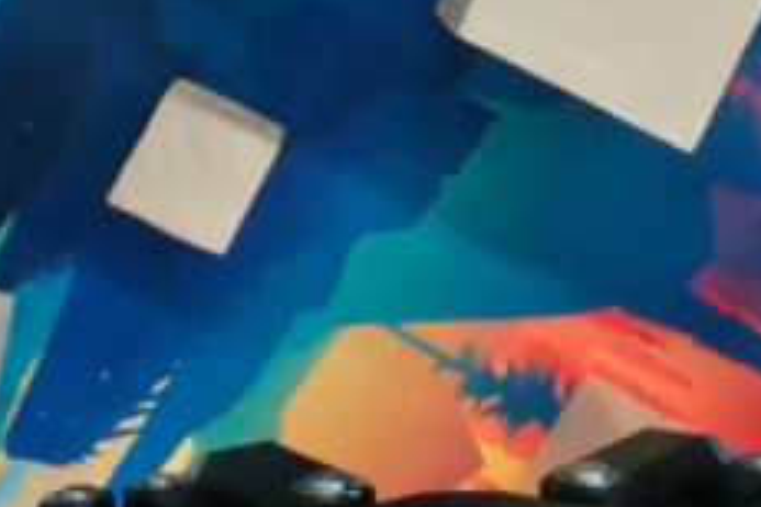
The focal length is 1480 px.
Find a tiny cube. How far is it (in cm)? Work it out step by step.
Pixel: (202, 159)
Edge pixels: (163, 232), (230, 104)
Size in the image = √((230 − 163)² + (232 − 104)²) = 144 px
Actual size ≈ 3.3 cm
Distance from the camera = focal length × actual size / size in the image = 1480 × 3.3 / 144 = 33.9 cm
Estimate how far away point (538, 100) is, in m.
0.380
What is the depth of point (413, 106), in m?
0.377
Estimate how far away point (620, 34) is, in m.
0.317
